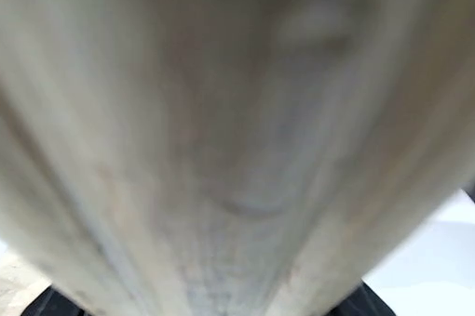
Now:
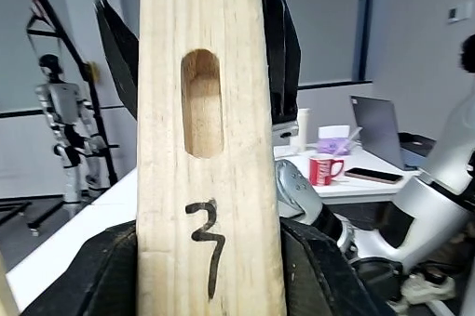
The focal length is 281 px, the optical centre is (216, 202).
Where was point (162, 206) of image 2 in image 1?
moved
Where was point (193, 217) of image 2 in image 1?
moved
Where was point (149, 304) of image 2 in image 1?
moved
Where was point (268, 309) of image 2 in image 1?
moved
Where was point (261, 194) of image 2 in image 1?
moved
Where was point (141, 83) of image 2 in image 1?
moved
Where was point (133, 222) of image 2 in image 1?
moved
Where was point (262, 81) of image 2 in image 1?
moved
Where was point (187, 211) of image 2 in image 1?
moved
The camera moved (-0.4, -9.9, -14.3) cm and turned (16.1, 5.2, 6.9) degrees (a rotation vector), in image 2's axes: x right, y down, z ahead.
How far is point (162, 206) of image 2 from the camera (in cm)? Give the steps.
Match in image 1: it moved, so can't triangulate
Estimated depth ≈ 8.2 cm
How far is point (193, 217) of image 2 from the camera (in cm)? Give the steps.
Match in image 1: it moved, so can't triangulate
Estimated depth ≈ 8.1 cm
